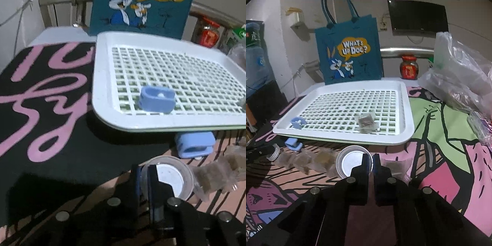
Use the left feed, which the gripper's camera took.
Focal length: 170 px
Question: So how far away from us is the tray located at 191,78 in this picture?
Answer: 10.2 in

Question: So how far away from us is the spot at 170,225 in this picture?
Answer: 2.5 in

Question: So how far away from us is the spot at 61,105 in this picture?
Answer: 7.5 in

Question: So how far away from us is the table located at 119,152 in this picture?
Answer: 6.1 in

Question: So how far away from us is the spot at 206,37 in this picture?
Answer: 17.6 in

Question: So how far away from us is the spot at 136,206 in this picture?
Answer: 3.0 in

